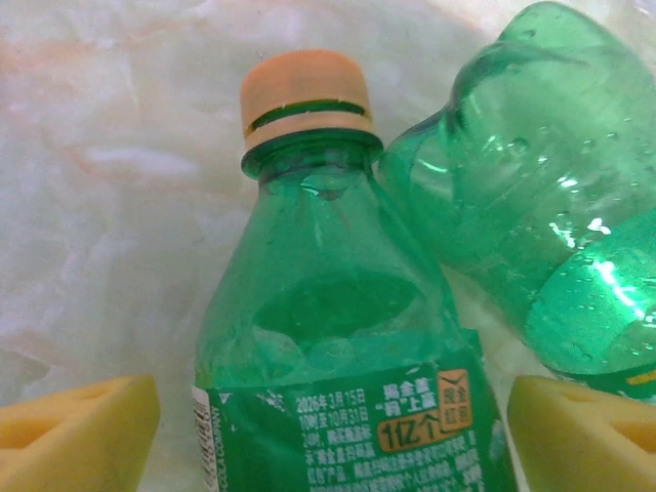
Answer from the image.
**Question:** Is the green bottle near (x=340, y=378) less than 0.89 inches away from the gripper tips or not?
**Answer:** No.

